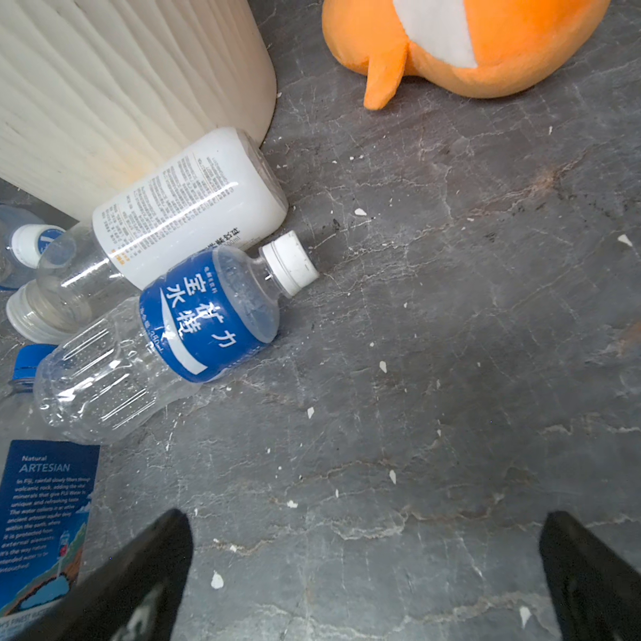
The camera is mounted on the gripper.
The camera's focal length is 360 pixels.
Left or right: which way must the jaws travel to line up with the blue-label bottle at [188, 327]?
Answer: To center on the blue-label bottle at [188, 327], the arm must translate left.
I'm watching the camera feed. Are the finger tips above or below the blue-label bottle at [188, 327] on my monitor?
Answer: The finger tips appear below the blue-label bottle at [188, 327] in the image.
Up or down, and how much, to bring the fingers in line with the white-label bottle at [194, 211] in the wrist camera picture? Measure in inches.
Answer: In the eye-in-hand camera, the up/down gap between the gripper's aim and the white-label bottle at [194, 211] is 1.8 inches up.
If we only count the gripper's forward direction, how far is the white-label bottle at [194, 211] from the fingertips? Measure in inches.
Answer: The white-label bottle at [194, 211] lies ahead of the gripper tips, along the gripper axis, by 6.1 inches.
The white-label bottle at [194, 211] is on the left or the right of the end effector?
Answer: With respect to the fingers, the white-label bottle at [194, 211] is located on the left.
